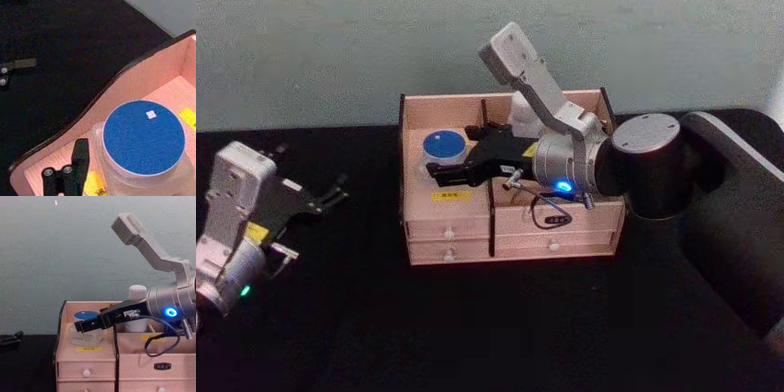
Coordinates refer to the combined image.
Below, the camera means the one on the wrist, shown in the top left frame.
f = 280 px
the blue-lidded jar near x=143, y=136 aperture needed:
4.9 cm
